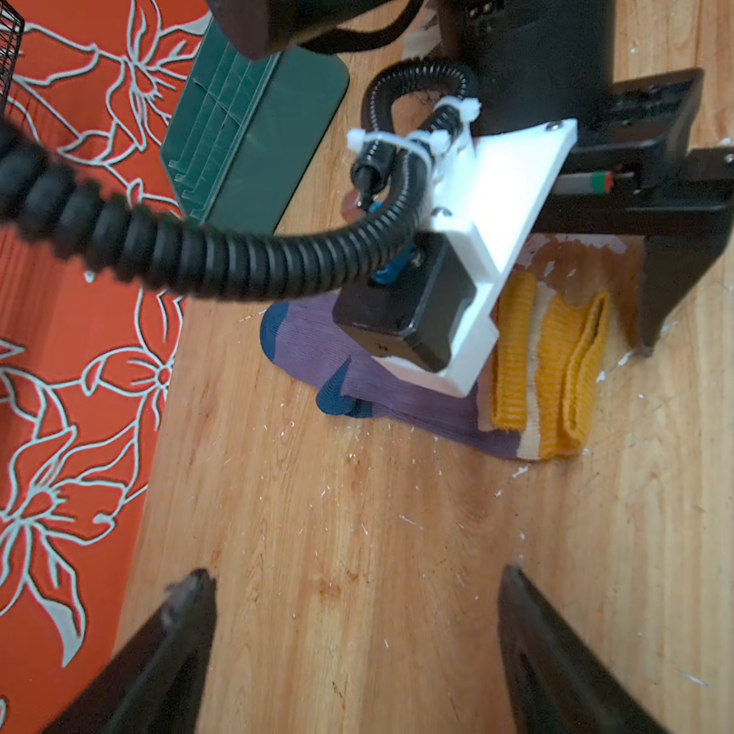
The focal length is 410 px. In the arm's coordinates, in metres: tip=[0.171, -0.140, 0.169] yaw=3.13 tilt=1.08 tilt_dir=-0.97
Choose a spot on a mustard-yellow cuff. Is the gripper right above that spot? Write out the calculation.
Mustard-yellow cuff: at (541, 374)
Going straight down, the gripper lands at: (589, 548)
Gap right in the picture ≈ -0.005 m
Gap up in the picture ≈ 0.081 m
Picture right, in the arm's axes = (cos(yaw), sin(yaw)) = (cos(3.13), sin(3.13)) = (-1.000, 0.012)
Picture up, in the arm's axes = (-sin(yaw), cos(yaw)) = (-0.012, -1.000)
Move = gap right × picture right + gap up × picture up = -0.005 × (-1.000, 0.012) + 0.081 × (-0.012, -1.000) = (0.004, -0.081) m
Goal = tip + move = (0.171, -0.140) + (0.004, -0.081) = (0.175, -0.221) m
Length of the move = √(0.004² + (-0.081)²) = 0.081 m
Lined up (within 0.02 m)? 0.081 ≥ 0.02, so no
